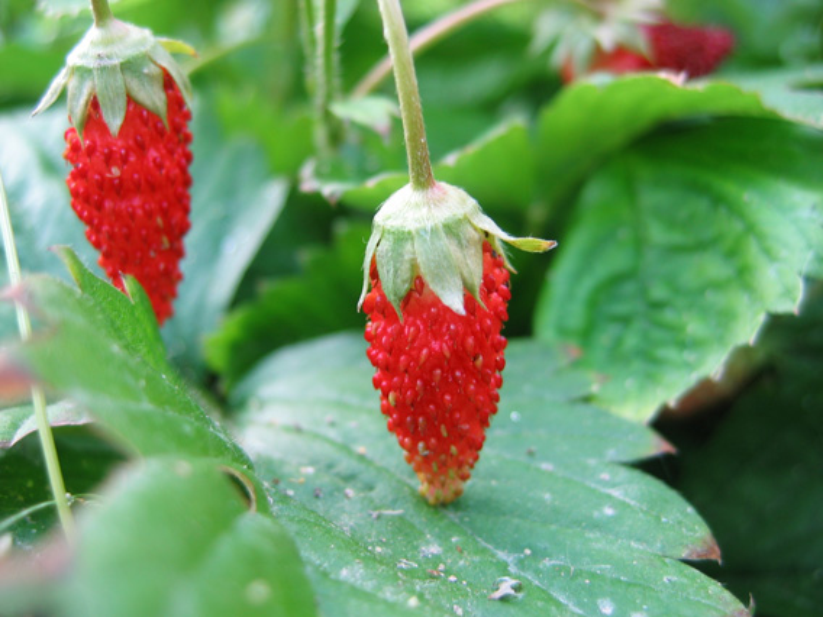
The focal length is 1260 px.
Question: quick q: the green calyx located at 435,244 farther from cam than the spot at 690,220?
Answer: No.

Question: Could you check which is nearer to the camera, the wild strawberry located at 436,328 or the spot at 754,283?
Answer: Closer: the wild strawberry located at 436,328

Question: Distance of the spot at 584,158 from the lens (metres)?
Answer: I'd say 0.121 metres.

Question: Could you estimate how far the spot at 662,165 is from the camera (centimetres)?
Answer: That's 11.8 centimetres.

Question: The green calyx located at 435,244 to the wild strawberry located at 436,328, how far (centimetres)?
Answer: That's roughly 0.6 centimetres.

